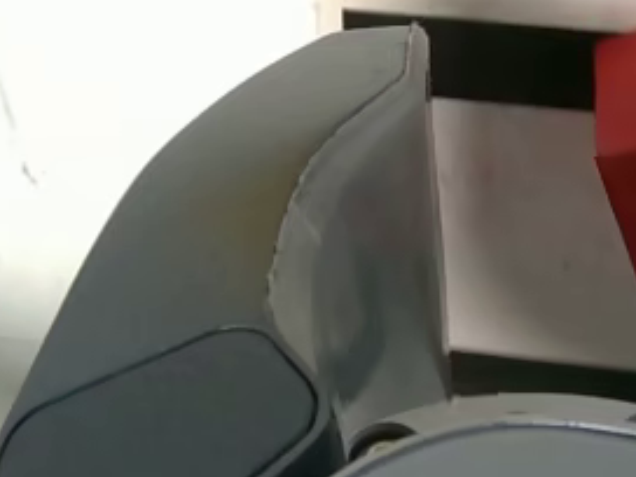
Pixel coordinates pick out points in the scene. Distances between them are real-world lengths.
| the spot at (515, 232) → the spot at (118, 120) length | 0.091 meters |
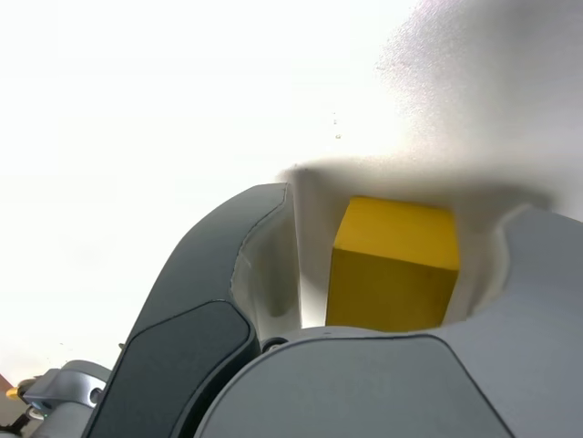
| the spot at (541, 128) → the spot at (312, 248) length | 0.100 meters |
